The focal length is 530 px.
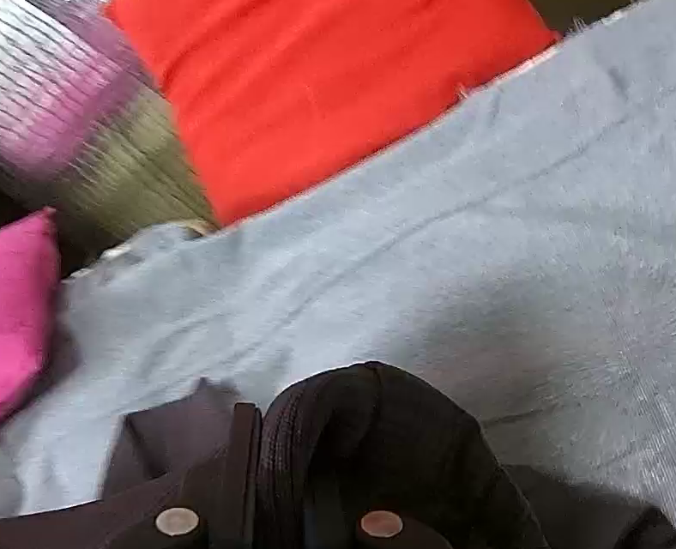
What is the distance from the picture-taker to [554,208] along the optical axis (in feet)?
0.942

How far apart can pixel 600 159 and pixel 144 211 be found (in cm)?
70.1

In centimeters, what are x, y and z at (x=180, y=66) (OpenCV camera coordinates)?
(-16.2, -22.2, 51.3)

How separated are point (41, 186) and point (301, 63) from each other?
1.725 ft

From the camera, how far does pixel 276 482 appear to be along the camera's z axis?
0.097 meters

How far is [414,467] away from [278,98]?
404 mm

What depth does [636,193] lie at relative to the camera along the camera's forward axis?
25.4 centimetres

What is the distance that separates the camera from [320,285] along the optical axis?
1.259 feet

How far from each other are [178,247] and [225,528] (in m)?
0.392

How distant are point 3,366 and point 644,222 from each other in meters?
0.485

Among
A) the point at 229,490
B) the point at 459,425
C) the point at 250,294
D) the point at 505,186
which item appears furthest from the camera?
the point at 250,294

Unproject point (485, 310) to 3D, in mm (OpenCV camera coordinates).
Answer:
(81, 19, 284)

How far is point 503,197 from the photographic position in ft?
1.044

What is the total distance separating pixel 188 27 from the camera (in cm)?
49.6

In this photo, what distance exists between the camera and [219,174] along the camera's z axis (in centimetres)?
50.2

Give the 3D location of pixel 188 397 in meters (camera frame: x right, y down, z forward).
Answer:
(-0.102, 0.086, 0.350)

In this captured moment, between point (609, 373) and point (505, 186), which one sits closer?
point (609, 373)

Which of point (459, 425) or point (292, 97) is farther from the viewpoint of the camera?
point (292, 97)

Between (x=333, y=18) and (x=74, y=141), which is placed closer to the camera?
(x=333, y=18)

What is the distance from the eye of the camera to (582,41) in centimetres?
33.9

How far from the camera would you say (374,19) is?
43.2 cm

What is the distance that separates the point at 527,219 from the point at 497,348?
8.2 centimetres

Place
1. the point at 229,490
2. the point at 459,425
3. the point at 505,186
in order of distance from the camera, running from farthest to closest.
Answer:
1. the point at 505,186
2. the point at 459,425
3. the point at 229,490
